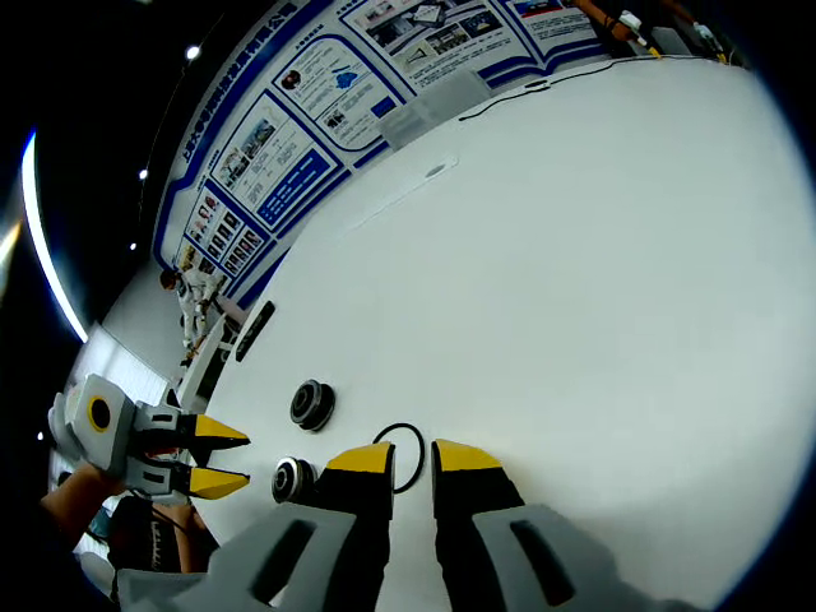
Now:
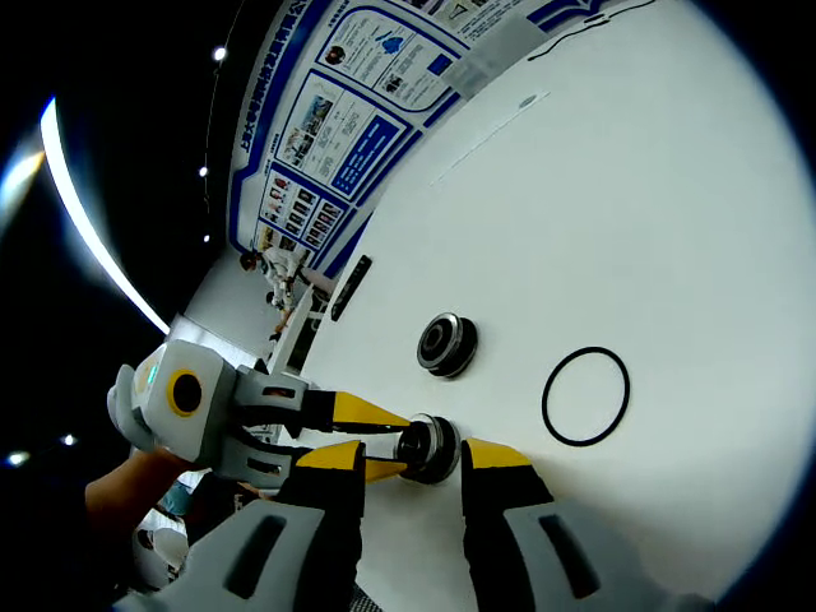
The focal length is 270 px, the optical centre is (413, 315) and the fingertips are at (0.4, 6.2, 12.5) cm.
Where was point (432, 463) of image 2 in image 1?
[294, 497]
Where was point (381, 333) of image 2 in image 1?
[271, 383]
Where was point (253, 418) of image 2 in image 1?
[149, 442]
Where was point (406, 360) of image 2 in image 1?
[283, 411]
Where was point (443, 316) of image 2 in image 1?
[309, 383]
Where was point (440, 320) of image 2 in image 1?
[306, 386]
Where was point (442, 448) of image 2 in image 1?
[301, 485]
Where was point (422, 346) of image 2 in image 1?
[293, 405]
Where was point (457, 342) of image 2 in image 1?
[316, 405]
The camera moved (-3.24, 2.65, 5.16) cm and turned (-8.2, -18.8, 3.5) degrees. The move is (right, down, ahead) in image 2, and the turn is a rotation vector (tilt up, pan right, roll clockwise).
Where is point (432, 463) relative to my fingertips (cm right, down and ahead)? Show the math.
Same point in image 1: (294, 497)
Lens distortion: too large to triangulate
Estimated depth ~ 13.1 cm
Right of the camera ~ 1.1 cm
Down from the camera ~ 8.0 cm
From the fingertips = (right, down, depth) - fingertips = (1.1, 8.0, 13.1) - (0.4, 6.2, 12.5) = (0.7, 1.8, 0.6) cm
If I closed now, would that point be between the fingertips? no
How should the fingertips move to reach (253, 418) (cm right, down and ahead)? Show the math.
Same point in image 1: (149, 442)
Lens distortion: too large to triangulate
Estimated depth ~ 14.9 cm
Right of the camera ~ -10.8 cm
Down from the camera ~ 6.9 cm
From the fingertips = (right, down, depth) - fingertips = (-10.8, 6.9, 14.9) - (0.4, 6.2, 12.5) = (-11.2, 0.7, 2.4) cm
If I closed now, would that point be between the fingertips? no
